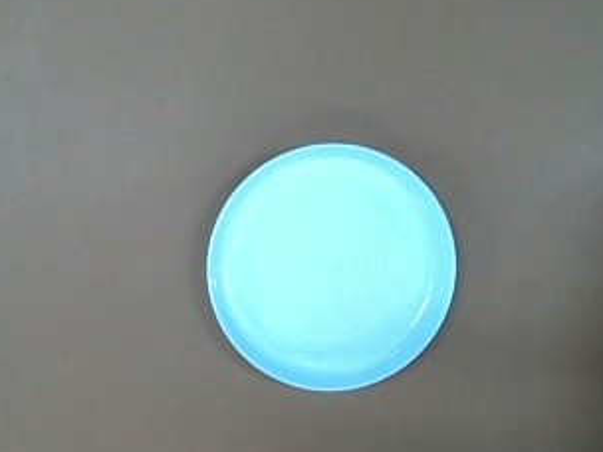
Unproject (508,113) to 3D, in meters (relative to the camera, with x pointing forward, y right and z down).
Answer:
(0.608, 0.153, -0.082)

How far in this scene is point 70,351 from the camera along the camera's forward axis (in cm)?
59.2

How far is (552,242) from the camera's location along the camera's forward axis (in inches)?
24.02

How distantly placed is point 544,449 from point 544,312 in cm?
10.9

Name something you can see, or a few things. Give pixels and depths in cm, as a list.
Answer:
- blue plate (332, 268): 59.5 cm

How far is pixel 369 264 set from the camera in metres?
0.596

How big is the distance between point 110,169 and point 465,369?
12.48 inches

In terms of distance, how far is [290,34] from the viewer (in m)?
0.600

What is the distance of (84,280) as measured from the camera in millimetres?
592

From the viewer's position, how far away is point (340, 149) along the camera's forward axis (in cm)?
58.7

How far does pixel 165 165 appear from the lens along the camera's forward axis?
59.5cm

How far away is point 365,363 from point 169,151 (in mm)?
223

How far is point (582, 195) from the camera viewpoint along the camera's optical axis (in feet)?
2.005

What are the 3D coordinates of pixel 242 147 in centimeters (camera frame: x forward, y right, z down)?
(59.8, -4.6, -5.9)

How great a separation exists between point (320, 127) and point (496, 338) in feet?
0.695
